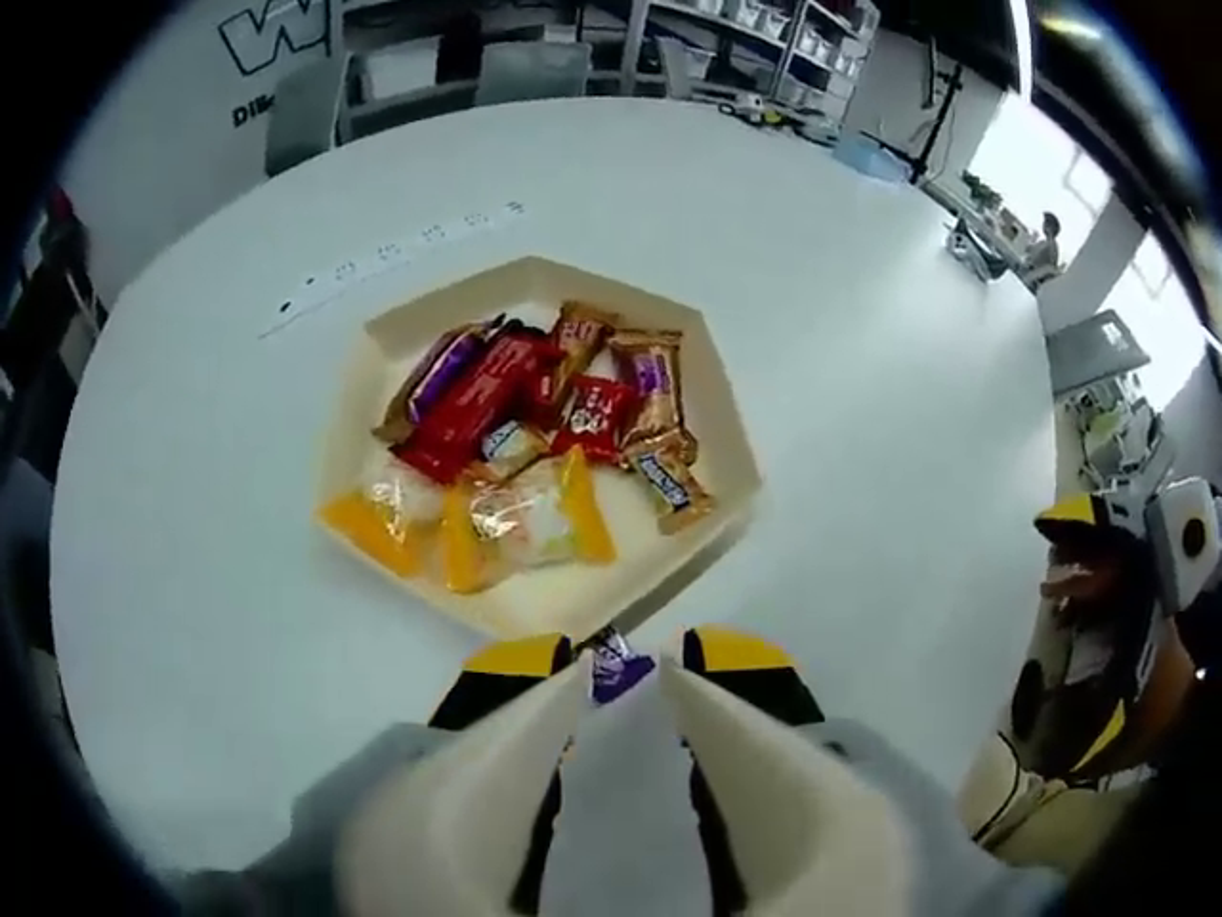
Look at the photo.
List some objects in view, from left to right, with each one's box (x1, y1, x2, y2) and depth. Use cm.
- beige octagonal tray: [317, 256, 762, 640], 15.7 cm
- yellow clear snack package: [319, 455, 443, 579], 13.9 cm
- purple brown candy bar: [372, 315, 504, 445], 18.0 cm
- red candy bar: [393, 323, 559, 485], 15.5 cm
- yellow clear snack package: [441, 447, 617, 594], 15.4 cm
- red candy bar: [552, 376, 636, 464], 18.7 cm
- brown gold candy bar: [609, 329, 697, 464], 20.4 cm
- brown gold candy bar: [628, 447, 716, 535], 17.4 cm

